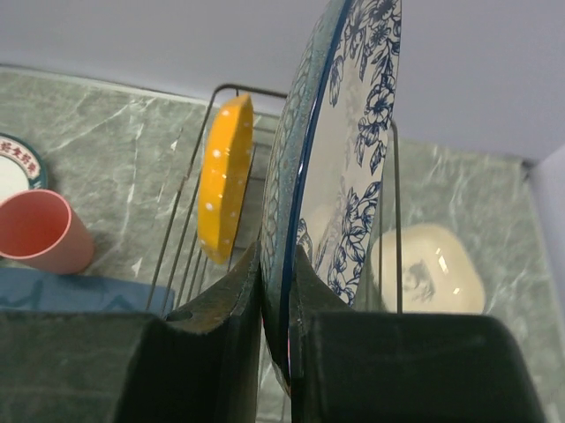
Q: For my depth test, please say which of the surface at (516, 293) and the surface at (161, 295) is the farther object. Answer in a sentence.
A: Of the surface at (516, 293) and the surface at (161, 295), the one farther from the camera is the surface at (516, 293).
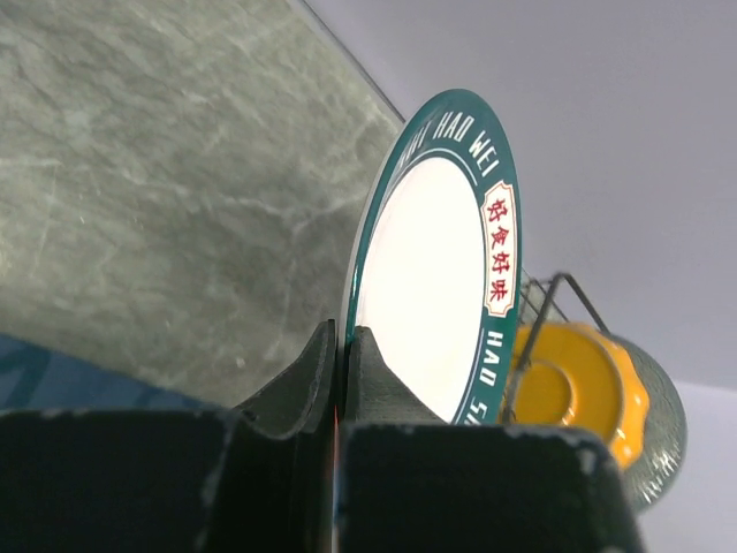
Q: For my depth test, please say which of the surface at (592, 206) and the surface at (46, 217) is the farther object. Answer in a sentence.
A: Of the surface at (592, 206) and the surface at (46, 217), the one farther from the camera is the surface at (592, 206).
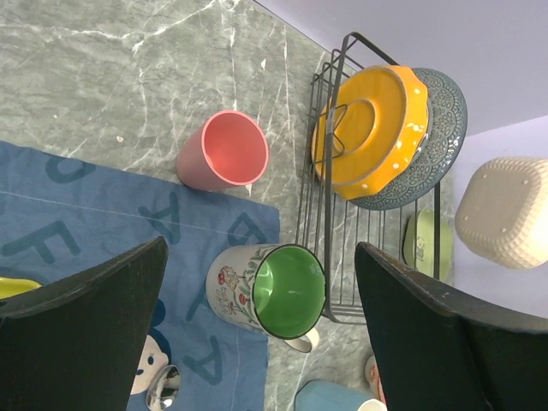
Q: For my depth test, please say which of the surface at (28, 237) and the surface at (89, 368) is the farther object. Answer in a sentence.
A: Of the surface at (28, 237) and the surface at (89, 368), the one farther from the camera is the surface at (28, 237).
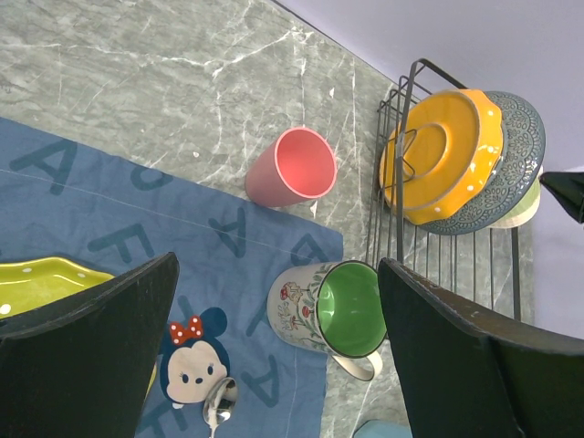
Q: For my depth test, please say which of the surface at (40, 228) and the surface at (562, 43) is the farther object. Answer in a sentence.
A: Of the surface at (40, 228) and the surface at (562, 43), the one farther from the camera is the surface at (562, 43).
